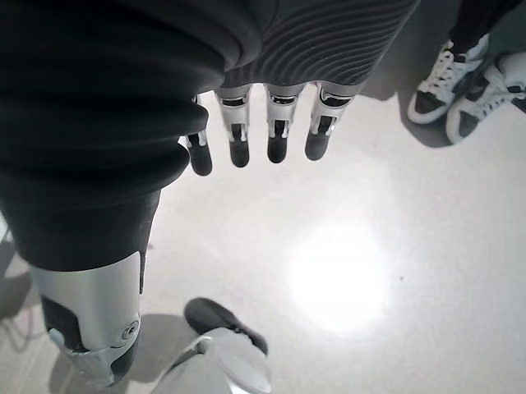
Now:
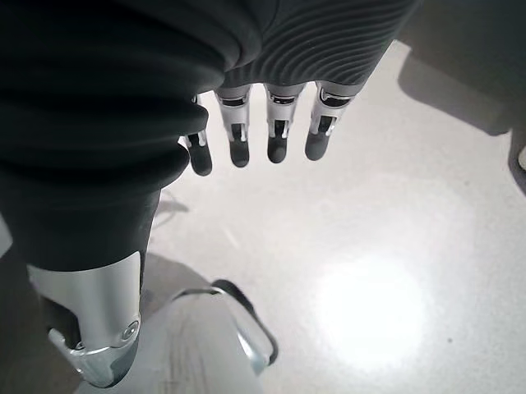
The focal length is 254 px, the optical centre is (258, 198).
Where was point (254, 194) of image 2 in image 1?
[202, 209]
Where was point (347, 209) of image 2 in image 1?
[290, 197]
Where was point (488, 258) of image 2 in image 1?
[410, 202]
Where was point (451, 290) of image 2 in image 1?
[391, 237]
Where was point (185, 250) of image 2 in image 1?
[149, 285]
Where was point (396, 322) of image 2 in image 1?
[357, 279]
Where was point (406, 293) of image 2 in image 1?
[358, 252]
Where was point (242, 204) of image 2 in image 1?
[193, 222]
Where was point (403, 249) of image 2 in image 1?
[345, 216]
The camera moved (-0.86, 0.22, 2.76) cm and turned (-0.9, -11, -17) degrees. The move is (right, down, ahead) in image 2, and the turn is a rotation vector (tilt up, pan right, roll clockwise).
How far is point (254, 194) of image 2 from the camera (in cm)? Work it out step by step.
Same point in image 1: (202, 209)
Lens distortion: small
Without the rotation = (202, 209) rotated by (0.9, 11, 17) degrees = (251, 195)
Shift in x = 251 − 254 = -3 px, too small to triangulate
Estimated depth ≈ 64.5 cm
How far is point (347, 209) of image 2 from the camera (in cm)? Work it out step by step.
Same point in image 1: (290, 197)
Lens distortion: small
Without the rotation = (290, 197) rotated by (0.9, 11, 17) degrees = (340, 210)
Shift in x = 340 − 347 = -7 px, too small to triangulate
Estimated depth ≈ 62.4 cm
